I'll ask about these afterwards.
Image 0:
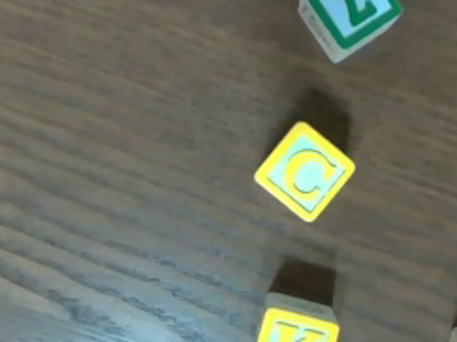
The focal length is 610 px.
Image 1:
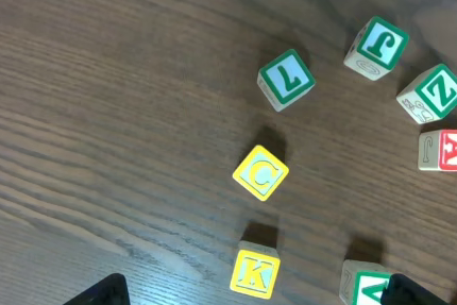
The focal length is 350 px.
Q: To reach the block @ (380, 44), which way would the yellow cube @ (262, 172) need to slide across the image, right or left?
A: right
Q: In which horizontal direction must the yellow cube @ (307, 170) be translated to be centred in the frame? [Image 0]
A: left
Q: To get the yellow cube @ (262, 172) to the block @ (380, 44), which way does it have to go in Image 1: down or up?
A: up
